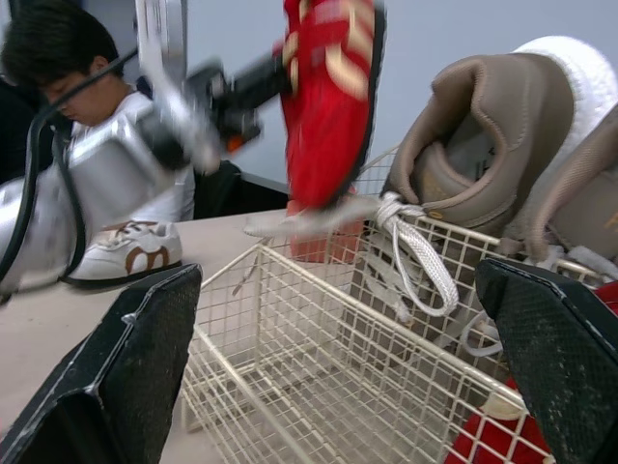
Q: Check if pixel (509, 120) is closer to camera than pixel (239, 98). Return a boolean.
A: true
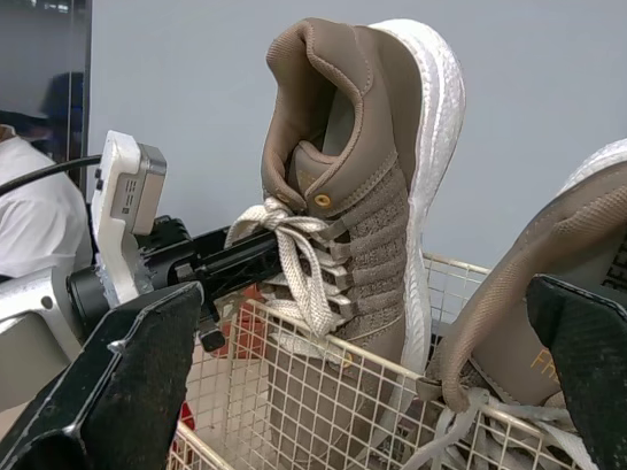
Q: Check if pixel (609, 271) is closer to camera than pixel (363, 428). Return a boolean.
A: true
